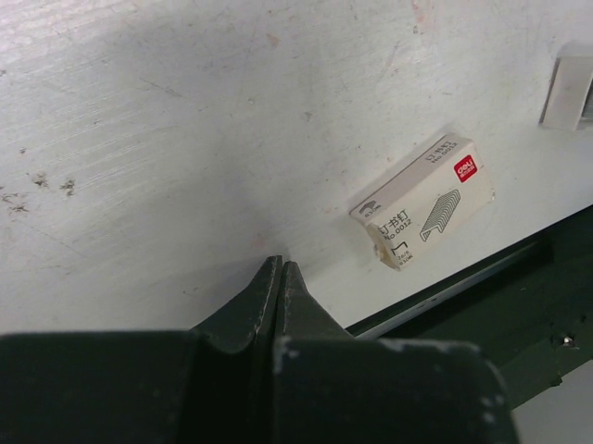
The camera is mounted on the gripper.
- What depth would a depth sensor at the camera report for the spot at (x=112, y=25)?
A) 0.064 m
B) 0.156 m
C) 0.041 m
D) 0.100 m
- D)
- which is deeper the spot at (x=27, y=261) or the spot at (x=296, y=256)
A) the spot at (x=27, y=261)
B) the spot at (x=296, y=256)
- B)
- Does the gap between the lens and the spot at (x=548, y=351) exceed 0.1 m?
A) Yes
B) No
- A)
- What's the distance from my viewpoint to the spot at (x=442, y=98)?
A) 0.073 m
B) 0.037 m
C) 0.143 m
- C)
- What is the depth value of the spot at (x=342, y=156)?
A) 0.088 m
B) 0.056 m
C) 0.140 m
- C)
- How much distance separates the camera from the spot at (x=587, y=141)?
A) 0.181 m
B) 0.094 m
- A)
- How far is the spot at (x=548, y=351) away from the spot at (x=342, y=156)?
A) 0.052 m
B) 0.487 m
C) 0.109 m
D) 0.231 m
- D)
